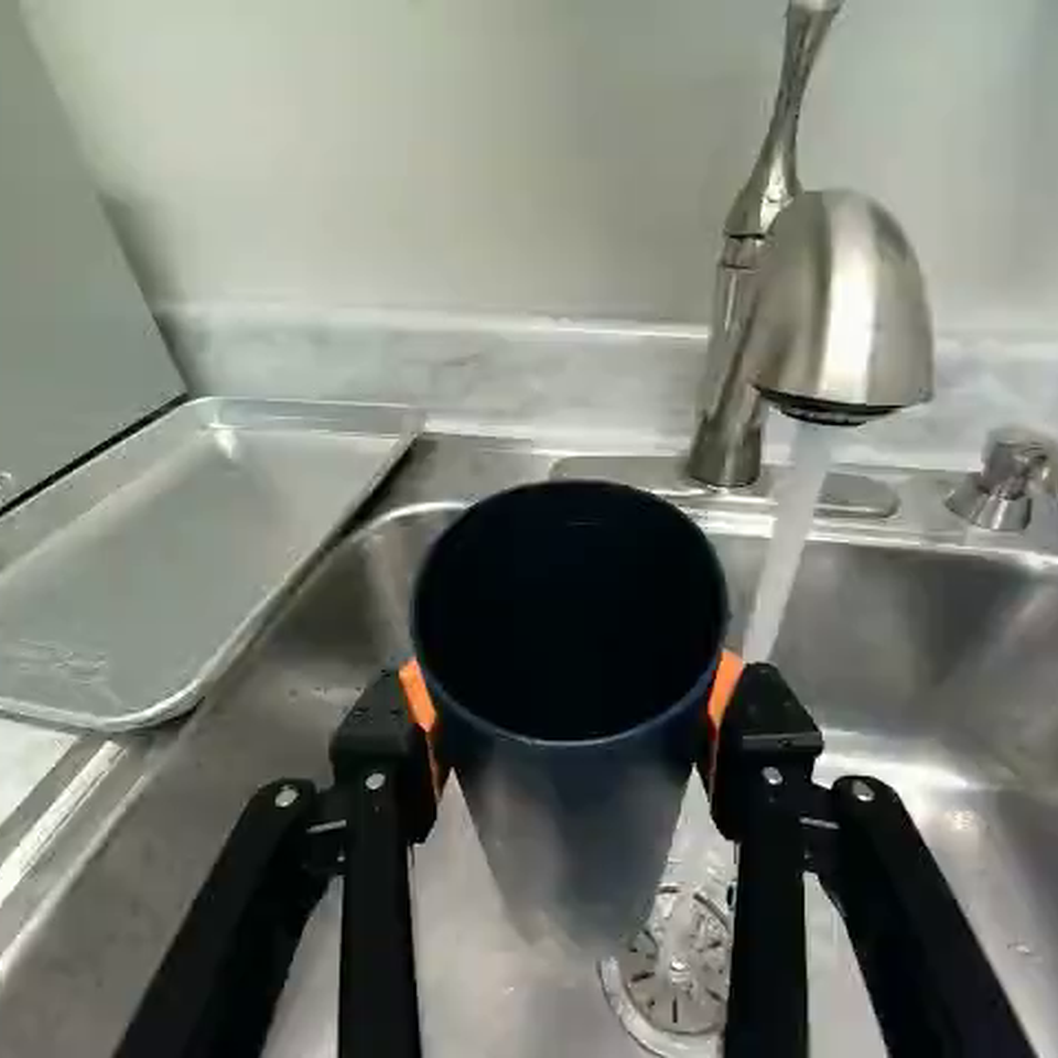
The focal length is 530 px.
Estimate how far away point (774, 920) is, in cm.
9.4
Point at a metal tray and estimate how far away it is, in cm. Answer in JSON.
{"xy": [139, 563], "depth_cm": 35.2}
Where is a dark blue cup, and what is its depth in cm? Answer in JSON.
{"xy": [580, 794], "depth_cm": 11.0}
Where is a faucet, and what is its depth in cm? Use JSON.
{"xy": [847, 309], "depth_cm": 14.3}
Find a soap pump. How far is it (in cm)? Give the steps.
Location: (1017, 474)
Opposite edges: (989, 530), (1051, 437)
Span in pixels = sqrt((1051 - 989)**2 + (530 - 437)**2) = 112 px
Real span ~ 7.1 cm
Depth = focal length * real span / span in pixels = 530 * 7.1 / 112 = 33.6 cm
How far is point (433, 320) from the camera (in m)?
0.456
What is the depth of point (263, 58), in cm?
37.0
